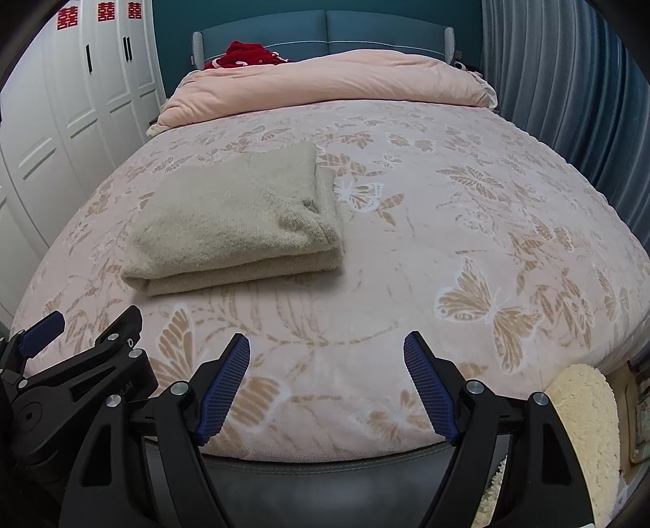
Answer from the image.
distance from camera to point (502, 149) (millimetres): 572
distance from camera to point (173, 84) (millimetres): 1381
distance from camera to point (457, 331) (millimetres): 208
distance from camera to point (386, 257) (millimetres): 271
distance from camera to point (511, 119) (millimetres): 1217
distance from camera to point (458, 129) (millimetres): 664
